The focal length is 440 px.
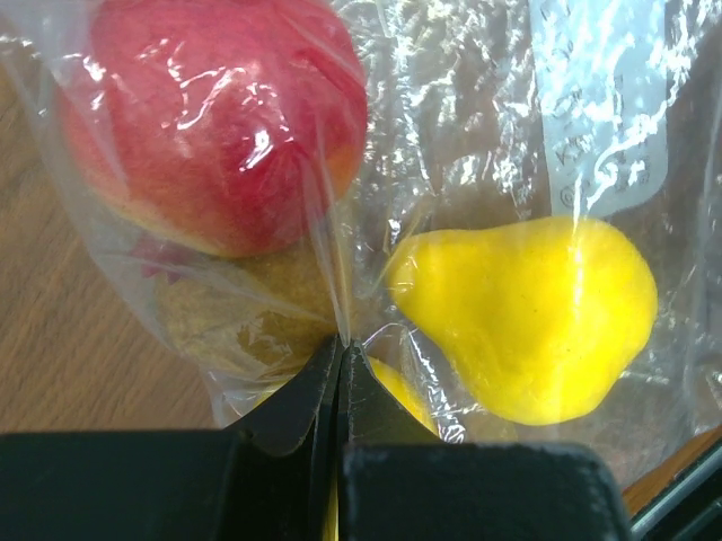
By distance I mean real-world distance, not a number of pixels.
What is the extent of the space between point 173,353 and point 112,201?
84 millimetres

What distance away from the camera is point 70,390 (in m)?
0.183

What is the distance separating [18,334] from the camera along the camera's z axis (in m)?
0.172

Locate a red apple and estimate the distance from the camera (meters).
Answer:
[214,113], 0.109 meters

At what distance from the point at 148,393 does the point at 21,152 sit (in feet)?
0.342

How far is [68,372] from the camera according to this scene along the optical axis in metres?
0.180

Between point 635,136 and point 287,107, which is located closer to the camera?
point 287,107

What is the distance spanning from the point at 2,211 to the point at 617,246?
214mm

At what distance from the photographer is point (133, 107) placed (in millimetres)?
107

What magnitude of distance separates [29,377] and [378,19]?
19.4cm

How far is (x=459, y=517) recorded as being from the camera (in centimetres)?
3.0

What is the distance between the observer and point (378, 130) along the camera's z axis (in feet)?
0.515

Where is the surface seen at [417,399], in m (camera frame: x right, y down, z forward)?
(0.019, 0.048, 0.167)

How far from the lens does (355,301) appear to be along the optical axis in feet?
0.551

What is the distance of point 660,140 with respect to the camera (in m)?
0.176

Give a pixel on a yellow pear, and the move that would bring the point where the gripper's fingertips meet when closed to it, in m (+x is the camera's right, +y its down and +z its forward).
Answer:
[530,321], offset (0.058, -0.010, -0.013)

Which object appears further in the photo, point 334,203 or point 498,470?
point 334,203

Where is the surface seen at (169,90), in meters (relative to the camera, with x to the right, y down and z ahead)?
(-0.049, -0.045, 0.107)

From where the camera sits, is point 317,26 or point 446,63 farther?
point 446,63
